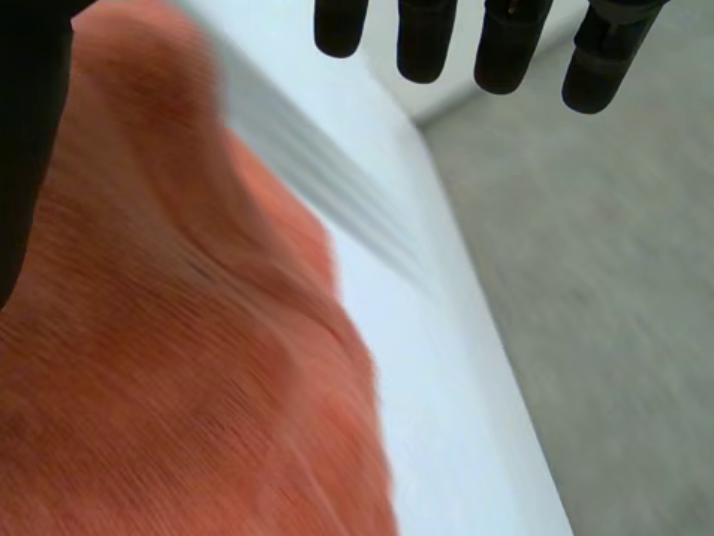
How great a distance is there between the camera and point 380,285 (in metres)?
0.424

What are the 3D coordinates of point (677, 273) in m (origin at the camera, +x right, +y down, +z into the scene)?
(0.330, 0.006, 0.632)

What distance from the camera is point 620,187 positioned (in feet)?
2.301

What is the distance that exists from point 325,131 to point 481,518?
307mm

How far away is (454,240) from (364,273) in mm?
351

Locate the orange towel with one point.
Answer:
(113, 446)

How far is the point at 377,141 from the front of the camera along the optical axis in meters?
0.620

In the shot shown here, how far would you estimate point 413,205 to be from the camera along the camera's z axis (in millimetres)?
630

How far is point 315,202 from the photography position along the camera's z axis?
38.3cm

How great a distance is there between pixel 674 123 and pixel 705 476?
15.25 inches

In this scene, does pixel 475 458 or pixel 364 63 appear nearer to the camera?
pixel 475 458

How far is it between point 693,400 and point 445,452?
0.331m

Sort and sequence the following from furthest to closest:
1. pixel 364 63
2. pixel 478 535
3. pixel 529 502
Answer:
pixel 364 63, pixel 529 502, pixel 478 535

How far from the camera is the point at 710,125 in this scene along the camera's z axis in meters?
0.677

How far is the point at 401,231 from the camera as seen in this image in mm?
537

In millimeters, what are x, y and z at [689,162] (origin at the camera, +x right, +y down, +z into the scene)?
(362, -115, 672)

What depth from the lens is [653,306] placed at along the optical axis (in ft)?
2.070

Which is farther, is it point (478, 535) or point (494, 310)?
point (494, 310)
